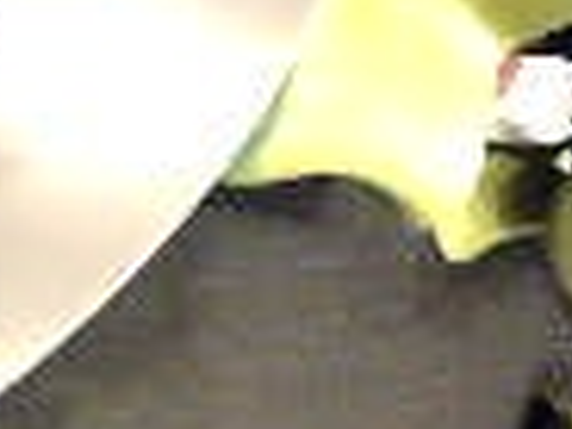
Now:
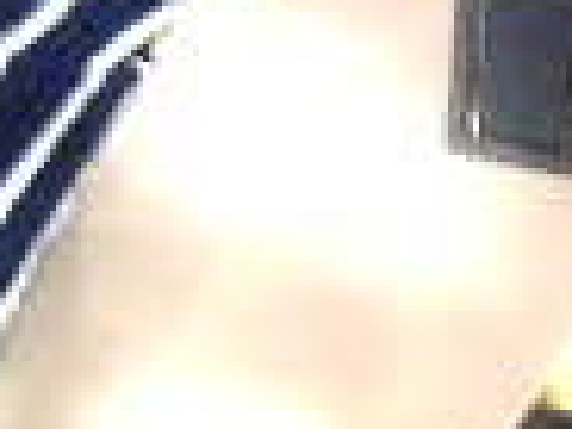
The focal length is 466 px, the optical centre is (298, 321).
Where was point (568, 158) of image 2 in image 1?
out of view
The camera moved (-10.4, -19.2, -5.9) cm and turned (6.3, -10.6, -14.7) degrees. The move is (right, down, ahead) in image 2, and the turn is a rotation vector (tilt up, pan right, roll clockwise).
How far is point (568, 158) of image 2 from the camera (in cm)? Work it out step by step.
Match in image 1: out of view, so can't triangulate
Depth: about 29.2 cm
